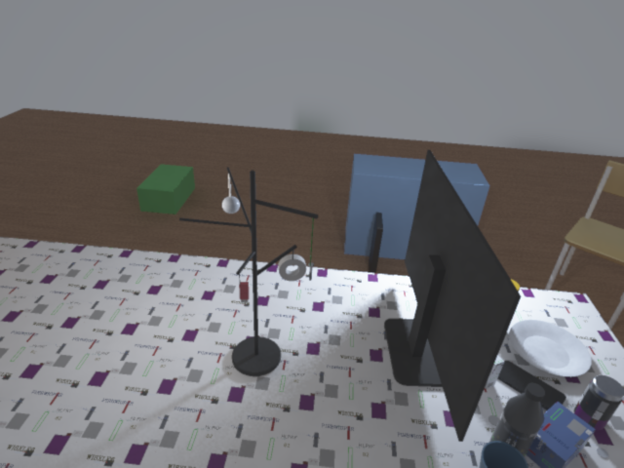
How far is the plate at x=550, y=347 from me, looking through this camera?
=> The plate at x=550, y=347 sits about 1133 mm away.
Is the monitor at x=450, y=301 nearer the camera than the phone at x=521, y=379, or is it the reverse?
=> The monitor is closer to the camera.
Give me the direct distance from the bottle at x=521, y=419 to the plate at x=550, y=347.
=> My estimate is 434 mm.
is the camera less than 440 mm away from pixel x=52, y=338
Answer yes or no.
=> No.
